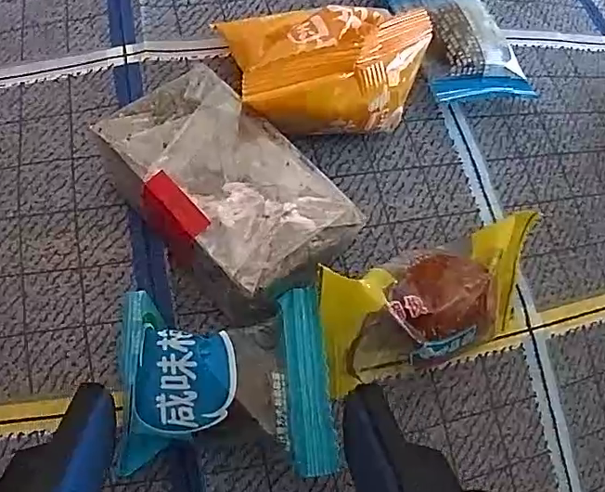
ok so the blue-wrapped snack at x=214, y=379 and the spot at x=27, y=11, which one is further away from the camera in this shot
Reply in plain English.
When the blue-wrapped snack at x=214, y=379 and the spot at x=27, y=11 are compared by camera distance, the farther is the spot at x=27, y=11.
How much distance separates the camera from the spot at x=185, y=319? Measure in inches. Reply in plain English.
In camera coordinates, the spot at x=185, y=319 has a depth of 5.6 in.
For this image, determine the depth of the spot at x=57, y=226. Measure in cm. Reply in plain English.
From the viewpoint of this photo, the spot at x=57, y=226 is 14.6 cm away.
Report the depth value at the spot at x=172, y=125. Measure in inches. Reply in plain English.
Along the camera's viewing axis, the spot at x=172, y=125 is 5.2 in out.
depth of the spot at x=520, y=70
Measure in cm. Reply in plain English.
The camera is separated from the spot at x=520, y=70 by 18.0 cm.
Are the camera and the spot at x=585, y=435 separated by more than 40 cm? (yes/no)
no
